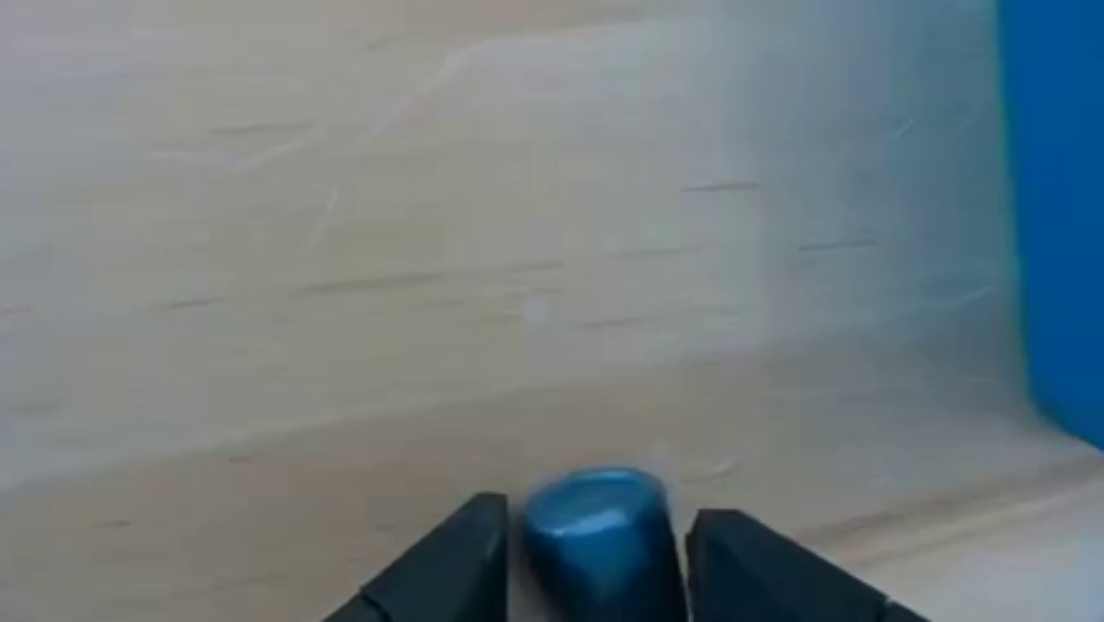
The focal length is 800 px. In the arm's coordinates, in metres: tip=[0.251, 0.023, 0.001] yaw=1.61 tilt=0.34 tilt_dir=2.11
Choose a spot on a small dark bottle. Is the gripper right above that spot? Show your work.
Small dark bottle: at (603, 588)
Spot straight below the gripper: (604, 532)
Offset right in the image ≈ -0.002 m
Offset up in the image ≈ -0.006 m
Image right, in the arm's axes = (cos(yaw), sin(yaw)) = (cos(1.61), sin(1.61)) = (-0.039, 0.999)
Image up, in the arm's axes = (-sin(yaw), cos(yaw)) = (-0.999, -0.039)
Move = offset right · image right + offset up · image up = -0.002 · (-0.039, 0.999) + (-0.006) · (-0.999, -0.039) = (0.006, -0.002) m
New position = tip + move = (0.251, 0.023) + (0.006, -0.002) = (0.257, 0.021) m
Distance to move = √(0.006² + (-0.002)²) = 0.006 m
Lined up (within 0.02 m)? 0.006 < 0.02, so yes
